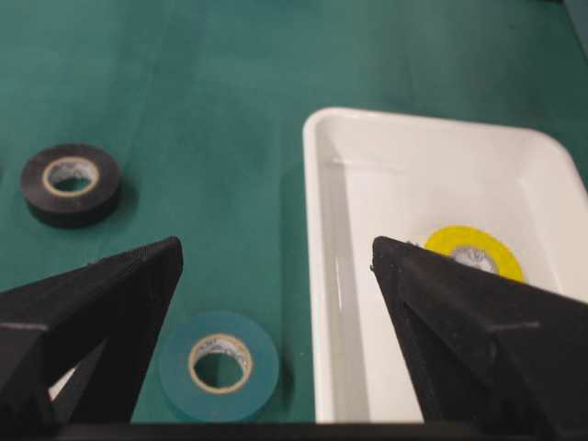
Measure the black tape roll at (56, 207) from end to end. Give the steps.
True size ≈ 6.3 cm
Edge pixels: (21, 186), (118, 186)
Size in the image = 118 − 21 = 97 px
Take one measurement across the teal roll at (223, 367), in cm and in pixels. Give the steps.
True size ≈ 6.9 cm
Edge pixels: (159, 367), (278, 367)
Size in the image = 278 − 159 = 119 px
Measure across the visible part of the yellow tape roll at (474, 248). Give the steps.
True size ≈ 6.4 cm
Edge pixels: (433, 234), (517, 262)
Size in the image = √((517 − 433)² + (262 − 234)²) = 89 px
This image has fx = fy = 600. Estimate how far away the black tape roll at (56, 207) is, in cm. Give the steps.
Distance = focal length × true size ÷ size in the image = 600 × 6.3 ÷ 97 = 39.0 cm
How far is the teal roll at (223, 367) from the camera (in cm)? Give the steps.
Distance = focal length × true size ÷ size in the image = 600 × 6.9 ÷ 119 = 34.8 cm
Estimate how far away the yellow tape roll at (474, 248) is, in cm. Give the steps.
Distance = focal length × true size ÷ size in the image = 600 × 6.4 ÷ 89 = 43.1 cm
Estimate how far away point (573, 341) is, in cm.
8.2
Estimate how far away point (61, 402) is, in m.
0.118
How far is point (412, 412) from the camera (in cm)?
36.3
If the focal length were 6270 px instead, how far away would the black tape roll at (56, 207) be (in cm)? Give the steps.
Distance = focal length × true size ÷ size in the image = 6270 × 6.3 ÷ 97 = 407.2 cm
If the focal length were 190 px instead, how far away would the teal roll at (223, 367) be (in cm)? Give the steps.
Distance = focal length × true size ÷ size in the image = 190 × 6.9 ÷ 119 = 11.0 cm
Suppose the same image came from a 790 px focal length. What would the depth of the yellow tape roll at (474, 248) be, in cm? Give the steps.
Distance = focal length × true size ÷ size in the image = 790 × 6.4 ÷ 89 = 56.8 cm
